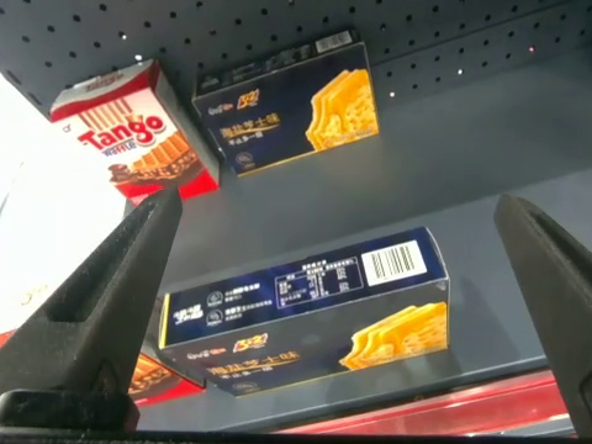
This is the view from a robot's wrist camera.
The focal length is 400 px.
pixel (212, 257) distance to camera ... 0.39 metres
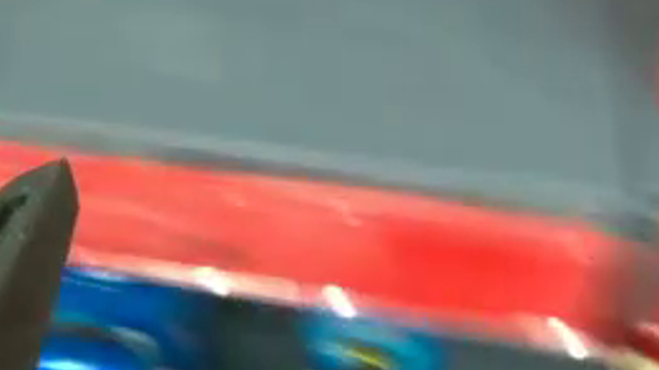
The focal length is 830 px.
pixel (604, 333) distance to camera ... 0.26 metres
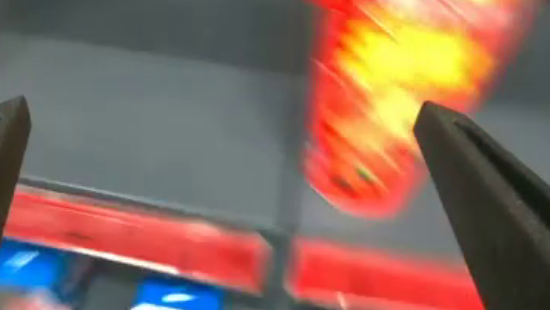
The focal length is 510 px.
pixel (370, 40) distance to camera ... 0.25 metres
